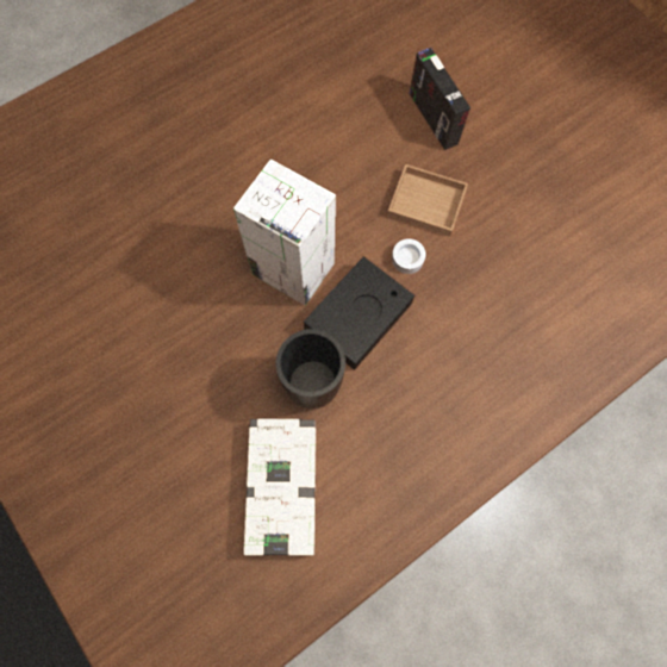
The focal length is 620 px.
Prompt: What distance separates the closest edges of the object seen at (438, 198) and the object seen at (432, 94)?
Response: 40 mm.

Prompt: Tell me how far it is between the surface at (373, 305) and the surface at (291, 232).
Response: 138 mm.

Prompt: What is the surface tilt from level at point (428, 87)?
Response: 90 deg.

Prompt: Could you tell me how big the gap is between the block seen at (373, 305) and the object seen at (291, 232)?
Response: 16 mm.

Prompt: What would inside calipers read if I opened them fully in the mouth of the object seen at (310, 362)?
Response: 51 mm.

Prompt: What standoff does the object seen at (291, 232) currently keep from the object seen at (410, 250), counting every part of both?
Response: 60 mm.

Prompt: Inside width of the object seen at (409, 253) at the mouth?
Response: 24 mm.

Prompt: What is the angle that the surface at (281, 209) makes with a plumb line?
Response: 90 deg.

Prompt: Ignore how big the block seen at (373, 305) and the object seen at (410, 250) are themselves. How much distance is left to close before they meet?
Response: 20 mm.

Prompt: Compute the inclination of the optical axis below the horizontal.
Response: 72 deg.

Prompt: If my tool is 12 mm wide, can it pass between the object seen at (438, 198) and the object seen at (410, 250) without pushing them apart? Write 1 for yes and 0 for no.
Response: 1

